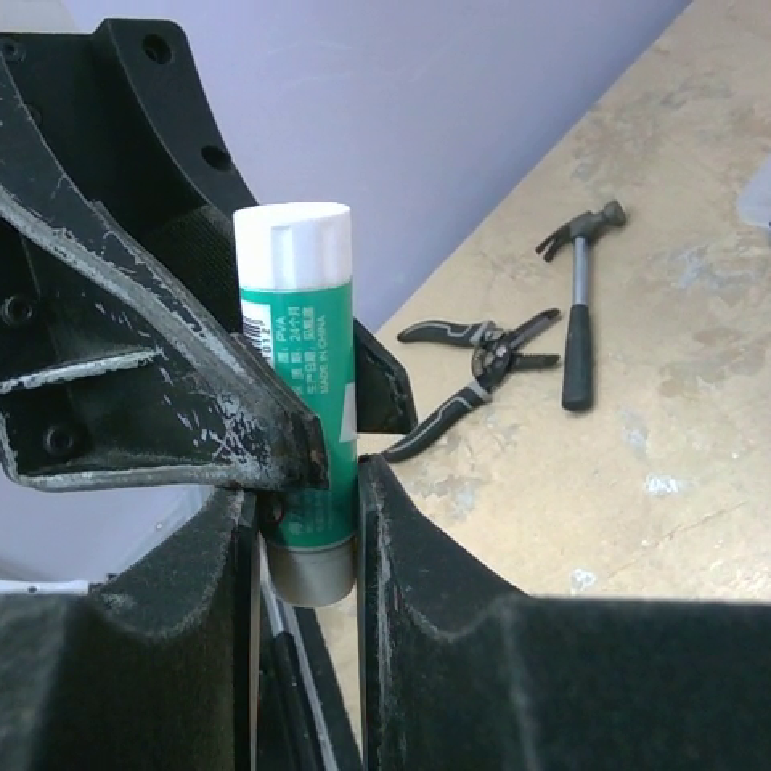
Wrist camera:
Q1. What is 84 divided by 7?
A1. 84 divided by 7 is 12.

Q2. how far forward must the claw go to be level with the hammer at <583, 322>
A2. roughly 28 centimetres

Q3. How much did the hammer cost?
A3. The photo can't show that.

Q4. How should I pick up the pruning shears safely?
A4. By the handles, away from the blades.

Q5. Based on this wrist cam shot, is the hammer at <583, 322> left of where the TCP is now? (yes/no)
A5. no

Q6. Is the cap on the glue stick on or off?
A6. The white cap is on the glue stick.

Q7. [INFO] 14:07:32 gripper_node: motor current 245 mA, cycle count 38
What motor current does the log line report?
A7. 245 mA

